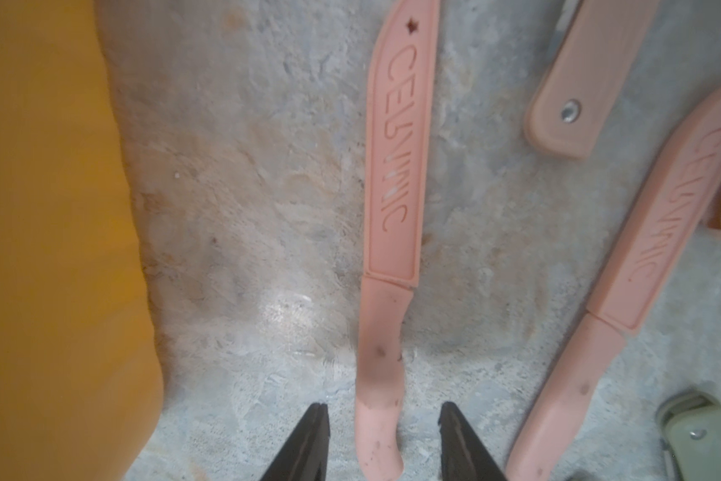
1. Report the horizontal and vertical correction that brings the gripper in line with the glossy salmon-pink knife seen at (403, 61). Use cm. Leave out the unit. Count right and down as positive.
(0.5, -9.7)
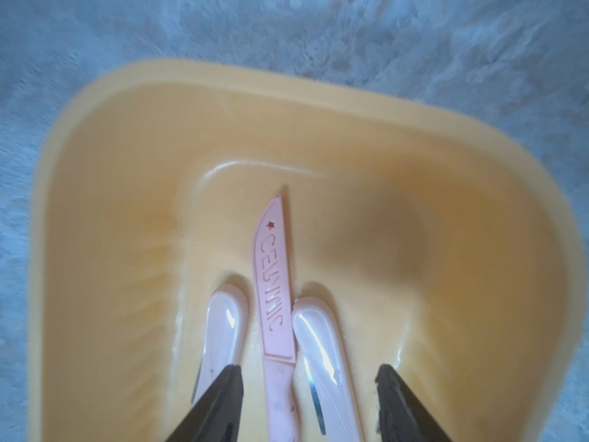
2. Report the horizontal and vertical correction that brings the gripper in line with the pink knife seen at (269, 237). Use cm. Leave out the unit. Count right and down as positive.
(-2.1, -2.7)
